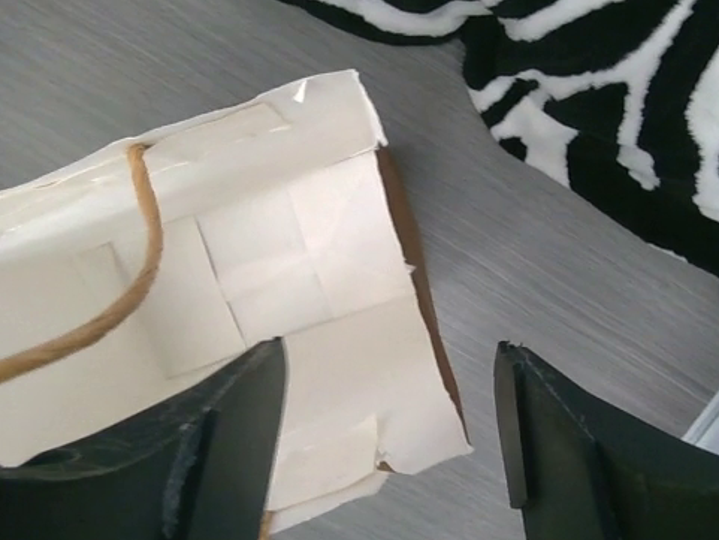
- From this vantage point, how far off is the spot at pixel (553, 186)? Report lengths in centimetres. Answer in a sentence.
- The spot at pixel (553, 186) lies at roughly 41.5 cm from the camera.
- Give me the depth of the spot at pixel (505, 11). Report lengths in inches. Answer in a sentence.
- Along the camera's viewing axis, the spot at pixel (505, 11) is 11.5 in out.
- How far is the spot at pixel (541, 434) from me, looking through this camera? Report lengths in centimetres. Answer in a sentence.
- Measured from the camera, the spot at pixel (541, 434) is 10.2 cm away.
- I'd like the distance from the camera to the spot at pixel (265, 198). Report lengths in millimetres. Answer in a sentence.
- In this image, the depth of the spot at pixel (265, 198) is roughly 428 mm.
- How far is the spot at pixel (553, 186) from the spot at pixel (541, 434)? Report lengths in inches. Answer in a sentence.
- A straight line from the spot at pixel (553, 186) to the spot at pixel (541, 434) would be 13.5 in long.
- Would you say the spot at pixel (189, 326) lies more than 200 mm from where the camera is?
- yep
